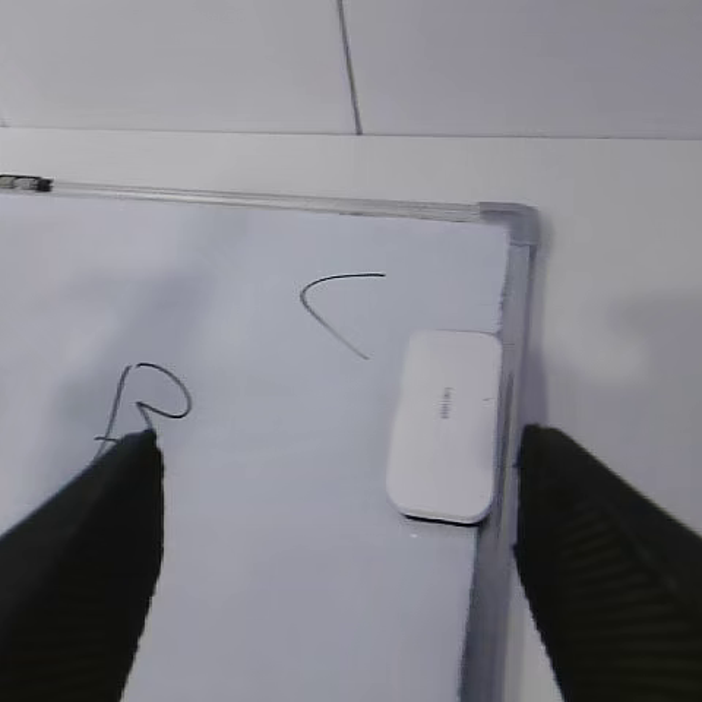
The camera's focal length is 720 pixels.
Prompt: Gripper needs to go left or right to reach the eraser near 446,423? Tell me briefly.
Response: Looks like right.

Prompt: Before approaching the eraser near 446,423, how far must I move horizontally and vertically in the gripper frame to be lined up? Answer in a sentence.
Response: It's 71 mm right and 159 mm down in the gripper's frame.

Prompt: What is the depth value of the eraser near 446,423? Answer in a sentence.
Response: I'd estimate 431 mm.

